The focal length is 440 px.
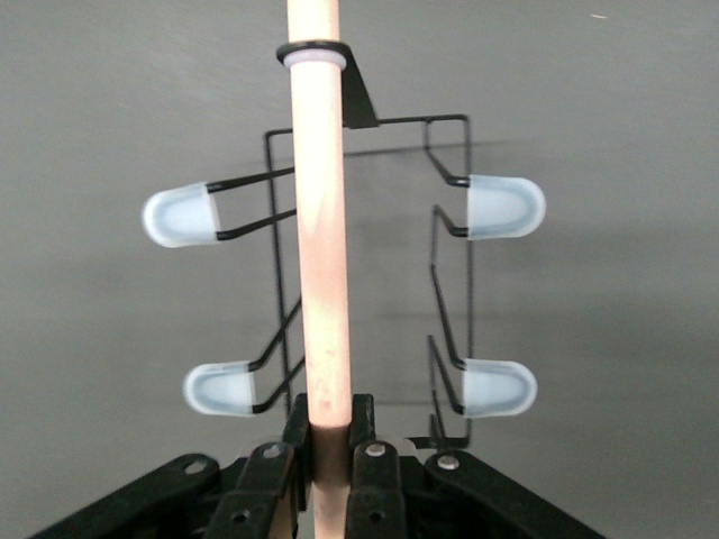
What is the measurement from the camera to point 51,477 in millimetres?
504

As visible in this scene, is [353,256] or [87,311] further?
[87,311]

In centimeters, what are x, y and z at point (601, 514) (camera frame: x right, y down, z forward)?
(24.6, 24.8, 44.5)

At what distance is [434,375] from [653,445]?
224mm

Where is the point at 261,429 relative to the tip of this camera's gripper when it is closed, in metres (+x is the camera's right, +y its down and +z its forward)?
(-0.097, 0.101, 0.291)

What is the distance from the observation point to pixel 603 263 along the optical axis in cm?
37.2

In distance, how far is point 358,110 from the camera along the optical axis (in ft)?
0.73

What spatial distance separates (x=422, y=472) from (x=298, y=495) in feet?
0.12

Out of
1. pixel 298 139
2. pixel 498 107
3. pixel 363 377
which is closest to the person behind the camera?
pixel 298 139

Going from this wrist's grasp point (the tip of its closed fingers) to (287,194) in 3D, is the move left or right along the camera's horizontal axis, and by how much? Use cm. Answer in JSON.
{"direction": "left", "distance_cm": 5.6}

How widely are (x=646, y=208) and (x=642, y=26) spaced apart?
0.14 m

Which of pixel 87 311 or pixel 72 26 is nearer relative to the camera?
pixel 72 26

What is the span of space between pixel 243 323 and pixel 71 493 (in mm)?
321

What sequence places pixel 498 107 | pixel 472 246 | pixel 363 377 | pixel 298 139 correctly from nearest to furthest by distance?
1. pixel 298 139
2. pixel 498 107
3. pixel 472 246
4. pixel 363 377

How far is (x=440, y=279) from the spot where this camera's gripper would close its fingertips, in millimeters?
248

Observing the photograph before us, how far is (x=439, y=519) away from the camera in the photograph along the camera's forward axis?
107mm

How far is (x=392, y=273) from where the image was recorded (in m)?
0.39

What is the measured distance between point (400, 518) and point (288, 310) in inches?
13.21

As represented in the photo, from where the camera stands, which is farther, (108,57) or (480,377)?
(108,57)

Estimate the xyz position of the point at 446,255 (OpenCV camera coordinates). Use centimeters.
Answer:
(7.4, -1.7, 38.4)

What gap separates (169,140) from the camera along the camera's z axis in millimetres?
378

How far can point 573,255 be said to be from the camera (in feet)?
1.22

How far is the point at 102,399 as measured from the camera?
46.4 cm

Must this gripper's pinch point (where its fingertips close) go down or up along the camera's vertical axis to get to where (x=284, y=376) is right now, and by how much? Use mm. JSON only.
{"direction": "down", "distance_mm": 36}

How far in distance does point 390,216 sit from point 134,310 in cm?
27.0

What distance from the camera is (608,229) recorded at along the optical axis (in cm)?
36.4

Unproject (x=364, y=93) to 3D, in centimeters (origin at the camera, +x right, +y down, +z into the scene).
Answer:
(0.1, -7.6, 18.3)
